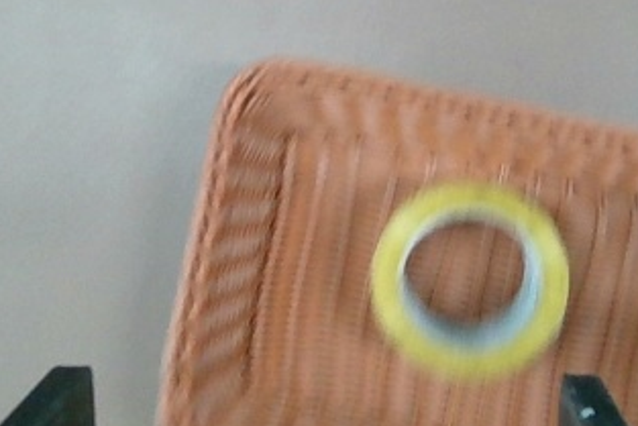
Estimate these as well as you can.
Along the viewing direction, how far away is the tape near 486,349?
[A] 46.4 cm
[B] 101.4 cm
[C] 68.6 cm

[A]

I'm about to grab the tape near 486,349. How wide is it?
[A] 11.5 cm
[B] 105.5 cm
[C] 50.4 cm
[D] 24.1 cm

[A]

